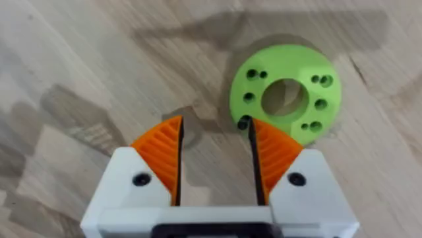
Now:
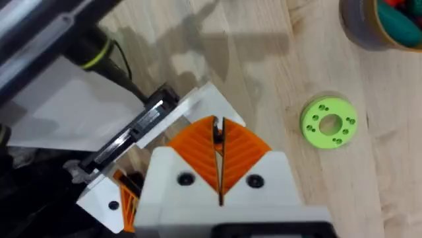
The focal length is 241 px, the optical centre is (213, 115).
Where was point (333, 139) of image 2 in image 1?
[304, 126]
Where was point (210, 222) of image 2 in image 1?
moved
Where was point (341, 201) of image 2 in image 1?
[372, 224]
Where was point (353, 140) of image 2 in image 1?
[344, 114]
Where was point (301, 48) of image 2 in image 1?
out of view
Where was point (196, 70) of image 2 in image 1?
[25, 94]
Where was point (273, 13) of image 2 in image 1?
out of view
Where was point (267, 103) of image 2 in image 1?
[159, 105]
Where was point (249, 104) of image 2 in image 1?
[132, 117]
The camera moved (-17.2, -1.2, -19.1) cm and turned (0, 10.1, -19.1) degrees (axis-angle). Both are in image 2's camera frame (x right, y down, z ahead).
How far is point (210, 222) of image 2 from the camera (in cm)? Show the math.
Match in image 1: it moved, so can't triangulate
Depth by eye ≈ 10.6 cm
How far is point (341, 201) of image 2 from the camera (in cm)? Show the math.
Match in image 1: (372, 224)
Lens distortion: small
Corrected for the turn = (372, 224) rotated by (0, -10.1, 19.1) degrees = (278, 251)
Parallax in x = 278 − 341 = -63 px
Pixels from centre = 278 − 213 = 65 px
Depth = (focal length × move right − pixels from centre × move ahead) / parallax = (241 × (-17.2) − 65 × (-19.1)) / (-63) = (-4145.2 − (-1241.5)) / (-63) = -2903.7 / (-63) = 46.1 cm
